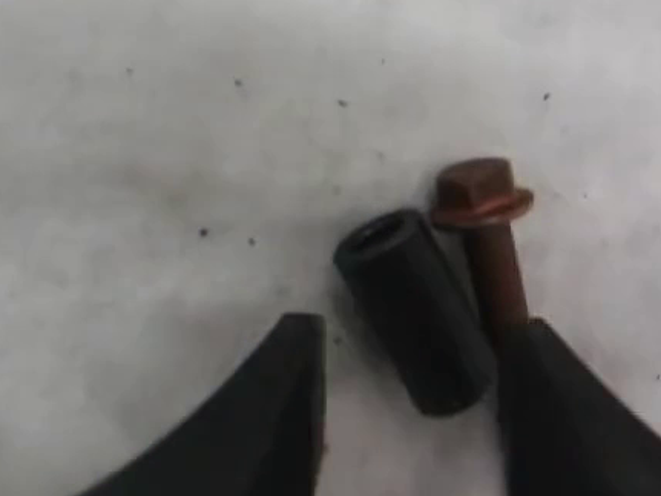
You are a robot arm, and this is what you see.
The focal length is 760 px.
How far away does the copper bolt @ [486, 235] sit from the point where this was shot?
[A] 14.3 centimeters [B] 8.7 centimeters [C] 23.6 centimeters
A
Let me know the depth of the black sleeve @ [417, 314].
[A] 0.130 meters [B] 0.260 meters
A
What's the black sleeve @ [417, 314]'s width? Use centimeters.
1.9 centimeters.
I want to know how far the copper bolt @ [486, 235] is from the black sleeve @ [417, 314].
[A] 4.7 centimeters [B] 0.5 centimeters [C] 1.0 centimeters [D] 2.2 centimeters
D
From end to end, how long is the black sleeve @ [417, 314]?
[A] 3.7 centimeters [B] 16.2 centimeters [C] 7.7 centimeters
A
